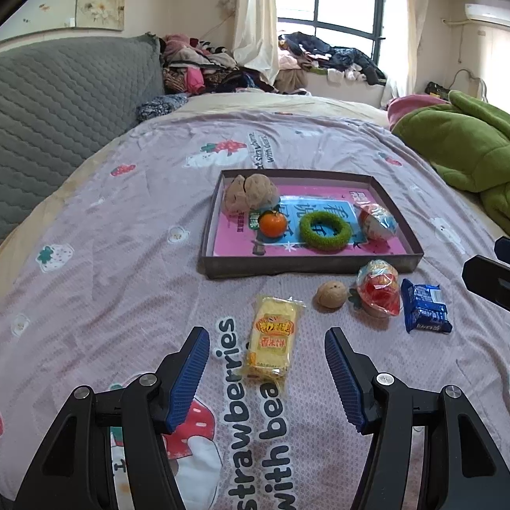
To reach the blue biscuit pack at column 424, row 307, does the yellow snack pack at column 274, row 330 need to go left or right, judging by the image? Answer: Right
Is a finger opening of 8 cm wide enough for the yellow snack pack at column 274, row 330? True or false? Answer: True
